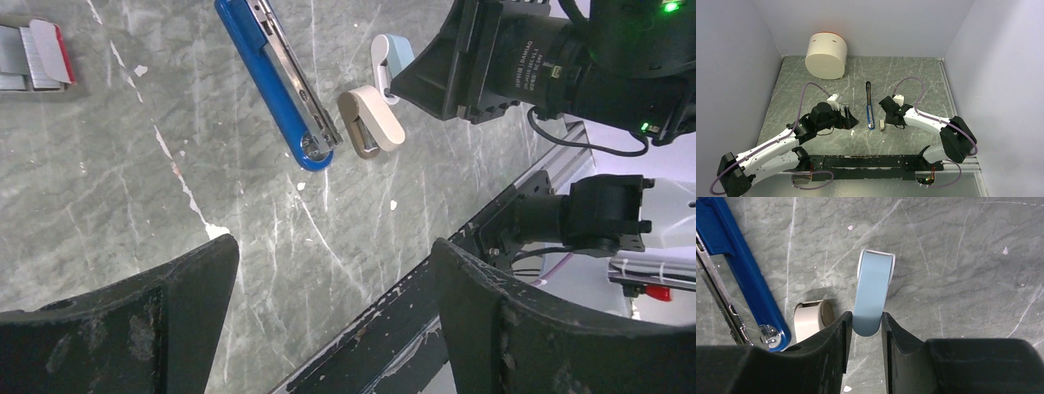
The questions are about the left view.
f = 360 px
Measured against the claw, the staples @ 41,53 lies left.
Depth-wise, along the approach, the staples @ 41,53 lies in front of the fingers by 104 millimeters.
